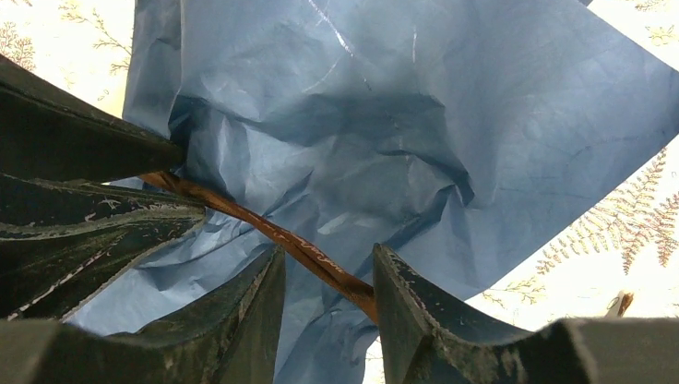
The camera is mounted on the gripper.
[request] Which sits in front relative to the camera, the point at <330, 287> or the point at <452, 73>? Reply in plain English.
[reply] the point at <452, 73>
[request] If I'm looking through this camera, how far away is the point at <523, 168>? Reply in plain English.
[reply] It's roughly 145 mm from the lens.
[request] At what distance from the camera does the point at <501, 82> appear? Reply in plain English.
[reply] Somewhere near 138 mm.
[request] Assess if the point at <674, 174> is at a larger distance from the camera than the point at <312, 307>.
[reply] Yep
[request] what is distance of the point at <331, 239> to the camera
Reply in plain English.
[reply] Somewhere near 175 mm.
